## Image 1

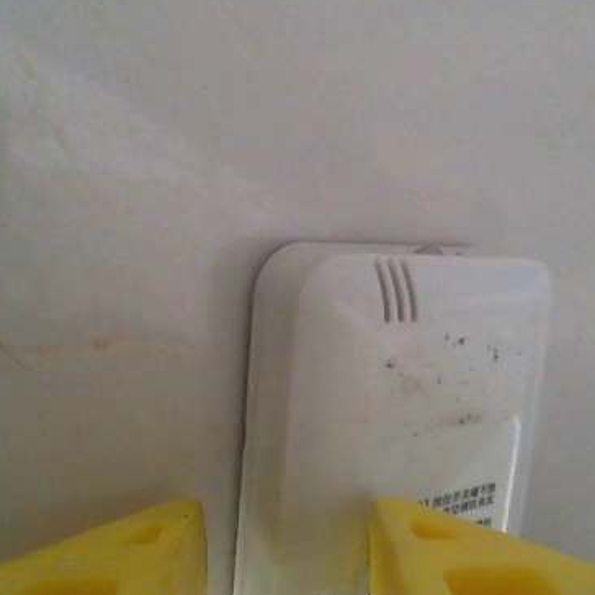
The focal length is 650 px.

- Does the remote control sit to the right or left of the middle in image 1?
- Right.
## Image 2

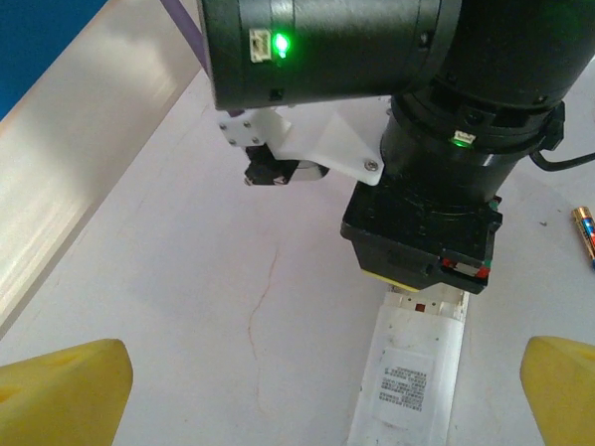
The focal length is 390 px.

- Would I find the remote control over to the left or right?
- Right.
